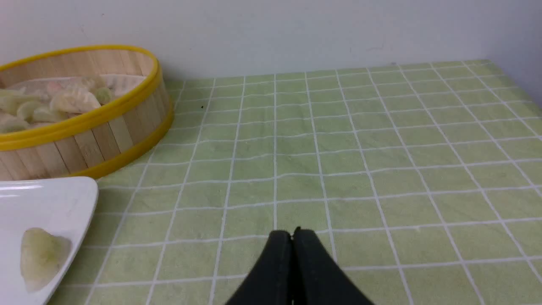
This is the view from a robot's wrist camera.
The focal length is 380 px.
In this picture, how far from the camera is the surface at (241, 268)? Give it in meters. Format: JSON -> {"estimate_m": 0.302}
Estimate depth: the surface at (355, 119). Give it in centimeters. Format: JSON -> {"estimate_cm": 47.5}
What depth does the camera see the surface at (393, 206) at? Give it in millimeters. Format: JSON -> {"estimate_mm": 344}
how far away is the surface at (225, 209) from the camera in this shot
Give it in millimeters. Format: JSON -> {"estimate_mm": 361}
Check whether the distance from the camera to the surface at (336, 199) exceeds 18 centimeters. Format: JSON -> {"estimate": true}
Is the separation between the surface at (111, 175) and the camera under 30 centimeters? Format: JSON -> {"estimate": false}
